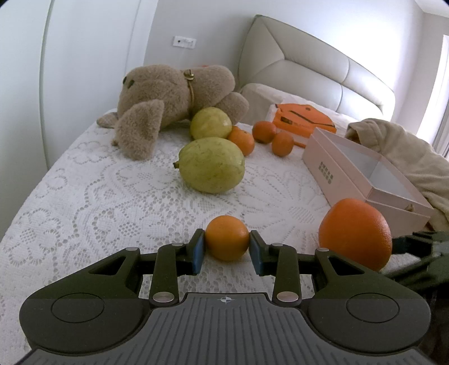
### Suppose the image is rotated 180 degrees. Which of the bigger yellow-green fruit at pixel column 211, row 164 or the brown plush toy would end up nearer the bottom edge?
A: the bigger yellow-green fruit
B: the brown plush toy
B

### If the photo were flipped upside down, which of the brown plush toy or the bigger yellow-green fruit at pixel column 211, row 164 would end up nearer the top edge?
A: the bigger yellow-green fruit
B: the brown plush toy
A

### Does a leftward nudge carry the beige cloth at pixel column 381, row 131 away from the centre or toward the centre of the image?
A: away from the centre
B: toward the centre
B

